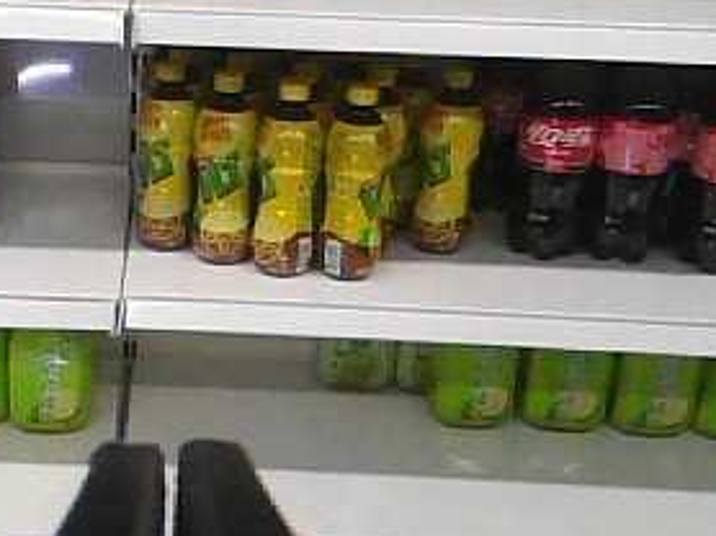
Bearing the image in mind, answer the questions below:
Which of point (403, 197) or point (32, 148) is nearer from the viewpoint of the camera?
point (403, 197)

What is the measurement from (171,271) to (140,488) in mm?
1228

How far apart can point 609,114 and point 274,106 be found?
357 millimetres

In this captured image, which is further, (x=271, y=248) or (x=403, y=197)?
(x=403, y=197)

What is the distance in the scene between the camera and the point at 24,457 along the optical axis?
1.43 m

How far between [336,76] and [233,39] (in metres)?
0.19

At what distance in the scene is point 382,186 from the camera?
1310mm

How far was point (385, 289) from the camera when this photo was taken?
132.8 cm

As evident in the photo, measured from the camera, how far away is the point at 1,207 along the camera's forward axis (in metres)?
1.43

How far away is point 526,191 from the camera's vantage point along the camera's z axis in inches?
55.40

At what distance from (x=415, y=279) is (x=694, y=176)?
31.6 cm

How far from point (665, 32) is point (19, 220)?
0.70 metres

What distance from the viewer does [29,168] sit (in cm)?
153.5

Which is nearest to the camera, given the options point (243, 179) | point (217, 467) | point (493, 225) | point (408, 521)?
point (217, 467)

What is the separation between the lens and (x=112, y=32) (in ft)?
3.71

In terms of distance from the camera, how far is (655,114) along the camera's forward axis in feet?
4.52

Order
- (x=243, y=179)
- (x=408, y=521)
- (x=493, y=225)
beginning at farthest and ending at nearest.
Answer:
(x=493, y=225) > (x=408, y=521) > (x=243, y=179)

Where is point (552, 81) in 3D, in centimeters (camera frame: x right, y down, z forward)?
(20.1, -19.7, 137.9)

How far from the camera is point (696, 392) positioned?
1.59 meters

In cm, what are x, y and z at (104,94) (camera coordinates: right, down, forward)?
(-30.8, -21.2, 152.4)

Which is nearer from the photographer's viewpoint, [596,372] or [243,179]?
[243,179]

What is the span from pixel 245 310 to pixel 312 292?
0.250 feet

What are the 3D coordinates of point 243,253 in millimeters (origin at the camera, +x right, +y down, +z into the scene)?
(-121, -14, 1350)
